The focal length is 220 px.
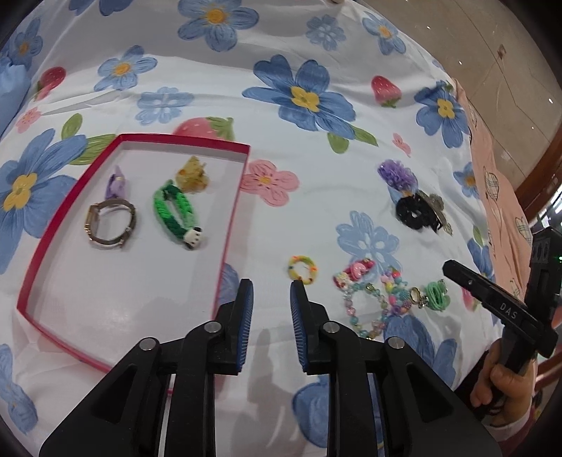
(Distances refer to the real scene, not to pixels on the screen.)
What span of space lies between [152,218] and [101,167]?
5.17 inches

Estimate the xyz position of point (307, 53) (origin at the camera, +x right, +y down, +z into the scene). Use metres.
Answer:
(0.091, -0.439, 0.397)

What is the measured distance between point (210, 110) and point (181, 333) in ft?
1.13

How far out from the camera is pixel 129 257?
0.18m

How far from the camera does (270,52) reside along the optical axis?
37.6 centimetres

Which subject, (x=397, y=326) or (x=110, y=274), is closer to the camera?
(x=110, y=274)

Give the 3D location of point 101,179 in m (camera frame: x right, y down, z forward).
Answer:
(-0.229, -0.070, 0.221)

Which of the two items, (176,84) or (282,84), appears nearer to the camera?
(176,84)

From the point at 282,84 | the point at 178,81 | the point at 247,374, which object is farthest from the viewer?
the point at 282,84

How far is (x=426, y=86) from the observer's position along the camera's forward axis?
452mm

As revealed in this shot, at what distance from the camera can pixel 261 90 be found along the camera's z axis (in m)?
0.40

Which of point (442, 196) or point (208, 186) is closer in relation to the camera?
point (208, 186)

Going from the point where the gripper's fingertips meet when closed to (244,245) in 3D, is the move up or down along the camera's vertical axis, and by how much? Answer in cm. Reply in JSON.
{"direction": "up", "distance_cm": 2.1}

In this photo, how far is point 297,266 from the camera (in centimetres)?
22.0

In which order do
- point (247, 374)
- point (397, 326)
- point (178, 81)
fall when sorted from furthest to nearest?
point (178, 81) → point (397, 326) → point (247, 374)

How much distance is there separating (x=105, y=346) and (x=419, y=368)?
21.7cm

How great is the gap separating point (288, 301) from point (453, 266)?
178 millimetres

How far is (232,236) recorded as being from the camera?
0.22 metres

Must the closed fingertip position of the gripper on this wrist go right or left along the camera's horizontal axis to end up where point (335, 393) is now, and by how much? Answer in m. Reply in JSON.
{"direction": "right", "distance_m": 0.019}

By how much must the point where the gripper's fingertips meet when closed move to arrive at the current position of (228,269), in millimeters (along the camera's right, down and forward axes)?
(-39, 0, 69)

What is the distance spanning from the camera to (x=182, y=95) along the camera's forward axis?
1.070 ft

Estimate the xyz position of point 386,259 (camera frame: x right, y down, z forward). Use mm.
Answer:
(154, 38, 260)

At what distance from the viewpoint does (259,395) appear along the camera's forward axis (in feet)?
0.45

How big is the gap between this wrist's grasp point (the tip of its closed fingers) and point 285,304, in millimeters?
70

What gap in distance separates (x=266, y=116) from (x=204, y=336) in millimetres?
377

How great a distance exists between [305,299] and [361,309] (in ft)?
0.47

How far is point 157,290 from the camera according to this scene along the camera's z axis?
0.17 meters
